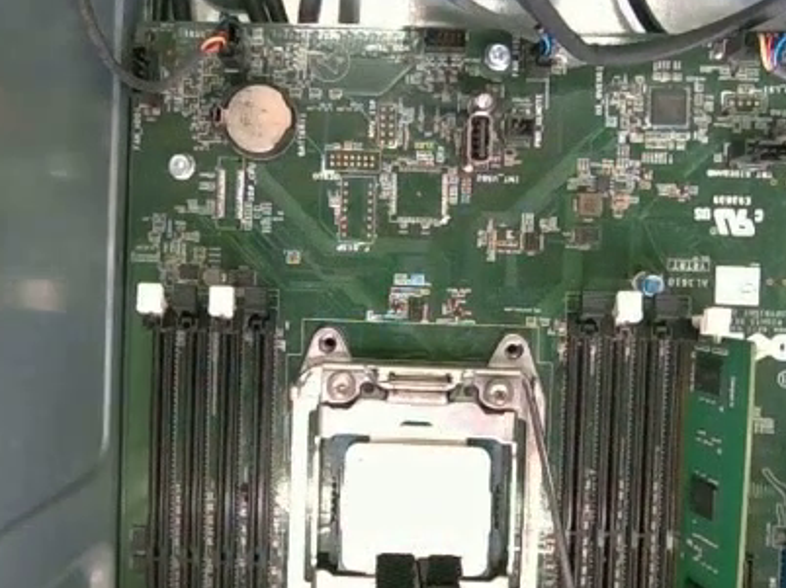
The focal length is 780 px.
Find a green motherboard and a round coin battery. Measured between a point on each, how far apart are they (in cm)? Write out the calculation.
Green motherboard: at (401, 200), depth ≈ 23.4 cm
Round coin battery: at (262, 116), depth ≈ 22.9 cm
Difference in the image plane ≈ 4.8 cm
Depth difference = 23.4 − 22.9 = 0.5 cm
Distance = √(difference in the image plane² + depth difference²) = √(4.8² + 0.5²) = 4.8 cm
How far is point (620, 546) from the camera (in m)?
0.231
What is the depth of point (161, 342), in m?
0.234
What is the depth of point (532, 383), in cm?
23.1
